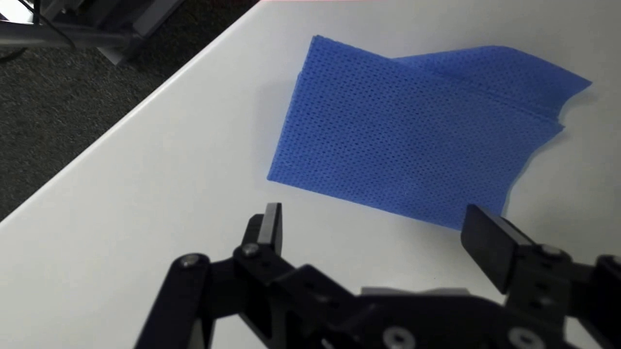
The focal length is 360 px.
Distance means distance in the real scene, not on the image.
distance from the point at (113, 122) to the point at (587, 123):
1162 mm.
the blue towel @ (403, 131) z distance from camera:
255 mm.
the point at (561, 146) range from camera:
288 mm.
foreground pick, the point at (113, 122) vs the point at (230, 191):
The point at (230, 191).
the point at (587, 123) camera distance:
283 mm.
